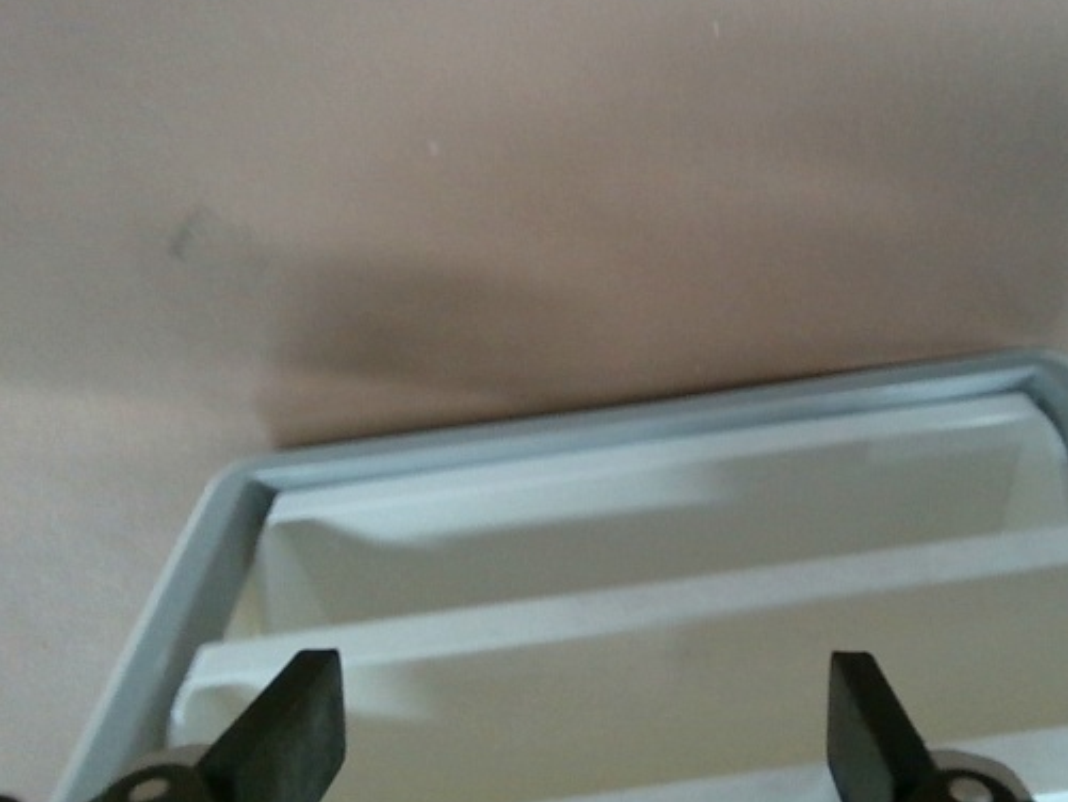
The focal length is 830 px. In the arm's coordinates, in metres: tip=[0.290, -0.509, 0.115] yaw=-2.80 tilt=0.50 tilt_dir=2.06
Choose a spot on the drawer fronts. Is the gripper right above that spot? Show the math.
Drawer fronts: pixel (676, 658)
Going straight down, the gripper lands at: (573, 364)
Offset right in the image ≈ 0.023 m
Offset up in the image ≈ -0.031 m
Image right, in the arm's axes = (cos(yaw), sin(yaw)) = (cos(-2.80), sin(-2.80)) = (-0.942, -0.335)
Image up, in the arm's axes = (-sin(yaw), cos(yaw)) = (0.335, -0.942)
Move = offset right · image right + offset up · image up = 0.023 · (-0.942, -0.335) + (-0.031) · (0.335, -0.942) = (-0.032, 0.021) m
New position = tip + move = (0.290, -0.509) + (-0.032, 0.021) = (0.258, -0.488) m
Distance to move = √((-0.032)² + 0.021²) = 0.038 m
Lined up (within 0.02 m)? 0.038 ≥ 0.02, so no
